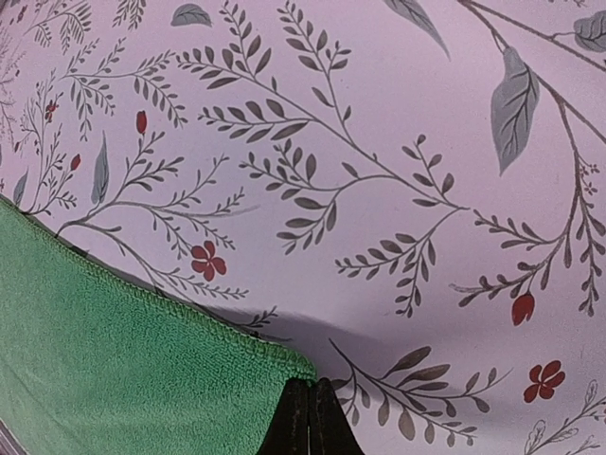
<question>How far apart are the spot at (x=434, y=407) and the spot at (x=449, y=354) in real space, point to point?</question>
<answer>0.021m</answer>
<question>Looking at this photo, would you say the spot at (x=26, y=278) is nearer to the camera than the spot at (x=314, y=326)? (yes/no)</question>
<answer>No</answer>
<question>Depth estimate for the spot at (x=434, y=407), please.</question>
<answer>0.093m</answer>
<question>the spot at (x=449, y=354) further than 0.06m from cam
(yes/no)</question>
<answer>Yes</answer>
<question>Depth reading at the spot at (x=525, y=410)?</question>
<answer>0.083m</answer>
